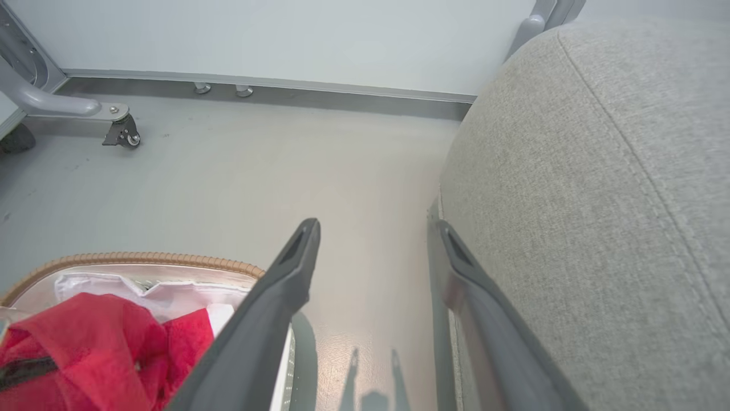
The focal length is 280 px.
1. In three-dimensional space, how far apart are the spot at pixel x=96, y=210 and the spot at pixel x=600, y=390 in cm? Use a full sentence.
The distance separating the spot at pixel x=96, y=210 and the spot at pixel x=600, y=390 is roughly 64.2 centimeters.
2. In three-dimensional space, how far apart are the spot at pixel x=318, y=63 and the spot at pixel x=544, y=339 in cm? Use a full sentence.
The distance separating the spot at pixel x=318, y=63 and the spot at pixel x=544, y=339 is roughly 51.5 centimeters.
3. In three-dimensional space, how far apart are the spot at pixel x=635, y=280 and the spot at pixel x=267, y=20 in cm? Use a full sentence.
The distance separating the spot at pixel x=635, y=280 and the spot at pixel x=267, y=20 is roughly 54.1 centimeters.
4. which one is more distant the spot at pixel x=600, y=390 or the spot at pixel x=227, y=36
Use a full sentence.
When the spot at pixel x=600, y=390 and the spot at pixel x=227, y=36 are compared by camera distance, the farther is the spot at pixel x=227, y=36.
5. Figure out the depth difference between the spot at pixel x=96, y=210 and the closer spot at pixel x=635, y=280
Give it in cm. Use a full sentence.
The extra depth of the spot at pixel x=96, y=210 over the spot at pixel x=635, y=280 is 32.7 centimeters.
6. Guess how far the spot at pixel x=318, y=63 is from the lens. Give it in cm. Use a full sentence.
Looking through the camera, the spot at pixel x=318, y=63 is about 50.3 centimeters away.
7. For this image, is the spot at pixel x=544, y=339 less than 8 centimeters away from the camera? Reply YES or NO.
NO
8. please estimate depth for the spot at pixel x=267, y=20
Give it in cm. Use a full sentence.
The z-distance from the camera to the spot at pixel x=267, y=20 is 44.5 centimeters.
